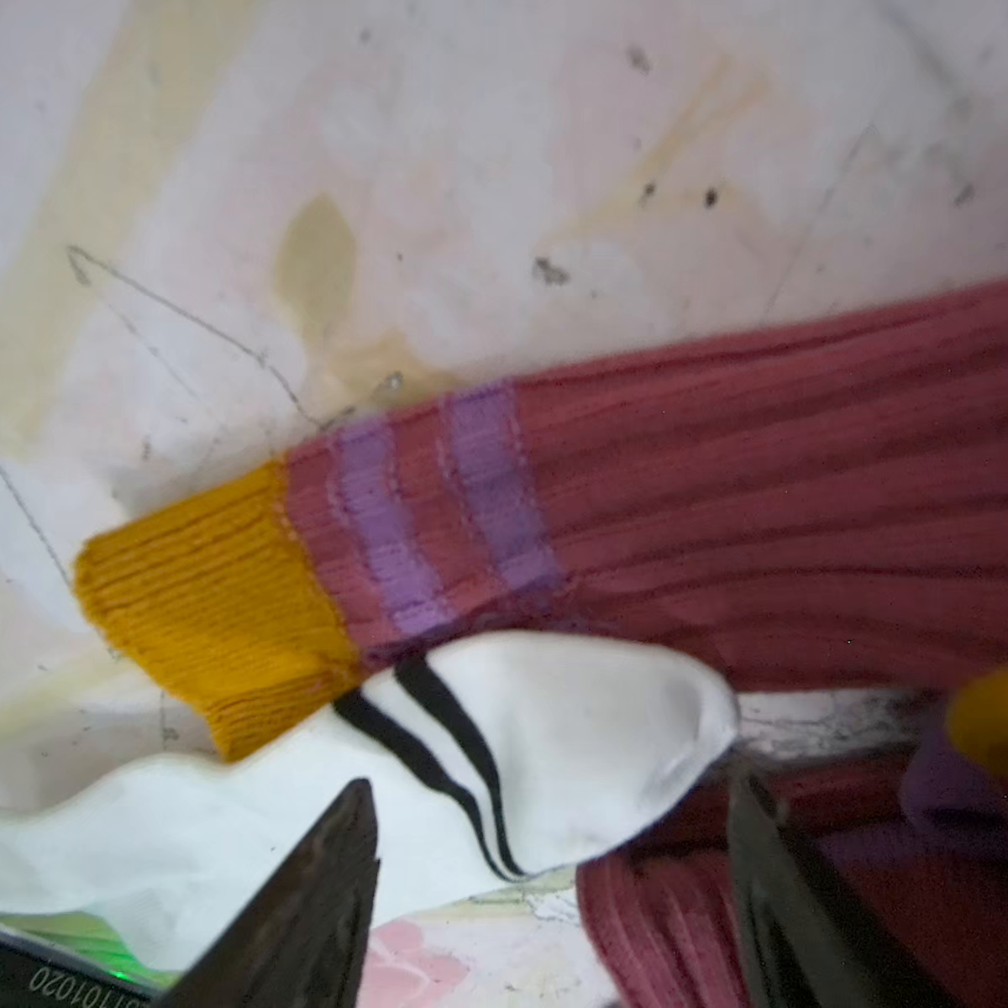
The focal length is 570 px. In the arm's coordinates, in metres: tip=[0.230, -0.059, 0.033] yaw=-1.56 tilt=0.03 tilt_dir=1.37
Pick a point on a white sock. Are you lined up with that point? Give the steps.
White sock: at (601, 722)
Spot straight below the gripper: (555, 794)
Offset right in the image ≈ 0.008 m
Offset up in the image ≈ 0.013 m
Image right, in the arm's axes = (cos(yaw), sin(yaw)) = (cos(-1.56), sin(-1.56)) = (0.011, -1.000)
Image up, in the arm's axes = (-sin(yaw), cos(yaw)) = (1.000, 0.011)
Move = offset right × image right + offset up × image up = 0.008 × (0.011, -1.000) + 0.013 × (1.000, 0.011) = (0.013, -0.008) m
New position = tip + move = (0.230, -0.059) + (0.013, -0.008) = (0.243, -0.067) m
Distance to move = √(0.013² + (-0.008)²) = 0.015 m
Lined up (within 0.02 m)? 0.015 < 0.02, so yes
